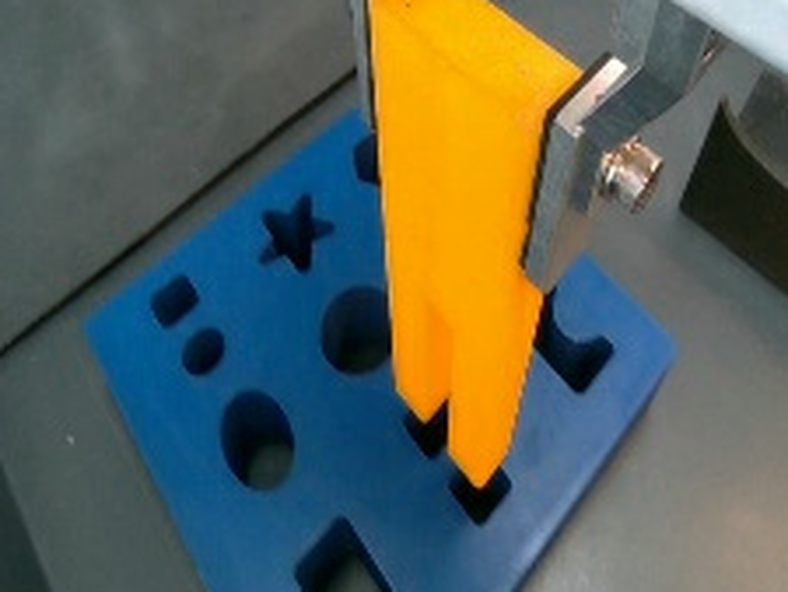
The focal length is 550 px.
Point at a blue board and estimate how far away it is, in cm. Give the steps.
Position in the image: (260, 348)
Opposite edges: (137, 285), (533, 562)
Apparent span = √((533 - 137)² + (562 - 285)²) = 483 px
Physical span ≈ 23.6 cm
Distance = focal length × physical span / apparent span = 550 × 23.6 / 483 = 26.9 cm
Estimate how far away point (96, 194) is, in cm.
36.5
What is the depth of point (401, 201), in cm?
16.5
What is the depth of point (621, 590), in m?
0.278
